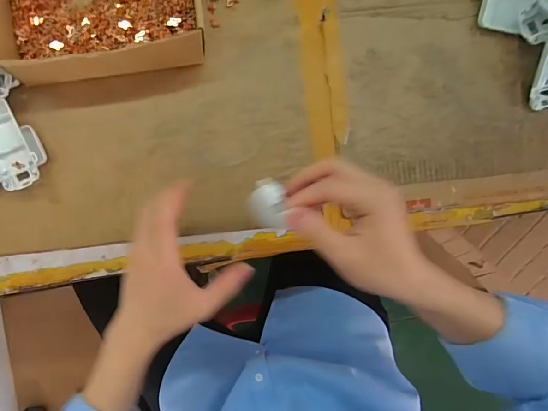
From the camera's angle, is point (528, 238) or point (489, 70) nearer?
point (489, 70)

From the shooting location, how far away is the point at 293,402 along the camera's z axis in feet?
1.512

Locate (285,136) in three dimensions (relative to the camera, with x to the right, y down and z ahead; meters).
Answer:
(0.009, -0.076, 0.437)

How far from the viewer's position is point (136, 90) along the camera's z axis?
16.77 inches

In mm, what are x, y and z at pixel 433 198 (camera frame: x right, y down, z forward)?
(181, -5, 467)

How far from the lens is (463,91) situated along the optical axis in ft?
1.572

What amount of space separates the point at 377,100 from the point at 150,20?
264mm

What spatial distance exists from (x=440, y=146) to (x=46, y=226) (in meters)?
0.464

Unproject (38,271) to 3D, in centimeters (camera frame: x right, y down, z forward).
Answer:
(-28.2, 7.8, 39.9)

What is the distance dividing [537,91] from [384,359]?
37.8cm

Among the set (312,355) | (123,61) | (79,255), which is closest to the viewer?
(123,61)

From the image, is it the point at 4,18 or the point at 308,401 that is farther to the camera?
the point at 308,401

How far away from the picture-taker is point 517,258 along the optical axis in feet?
3.159

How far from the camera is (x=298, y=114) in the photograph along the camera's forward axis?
44.0 centimetres

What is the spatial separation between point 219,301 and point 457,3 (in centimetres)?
42.4

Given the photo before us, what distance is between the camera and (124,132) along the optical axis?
423 mm

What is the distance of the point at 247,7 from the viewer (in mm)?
446

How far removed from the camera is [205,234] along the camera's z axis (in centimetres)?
42.6

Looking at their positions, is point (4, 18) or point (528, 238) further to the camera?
point (528, 238)

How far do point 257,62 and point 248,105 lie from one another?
0.156ft

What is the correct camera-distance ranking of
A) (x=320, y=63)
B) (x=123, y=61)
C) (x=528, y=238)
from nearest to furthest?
1. (x=123, y=61)
2. (x=320, y=63)
3. (x=528, y=238)

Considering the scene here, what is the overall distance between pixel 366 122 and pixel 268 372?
0.334 m

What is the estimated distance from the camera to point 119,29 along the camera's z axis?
40.1 centimetres
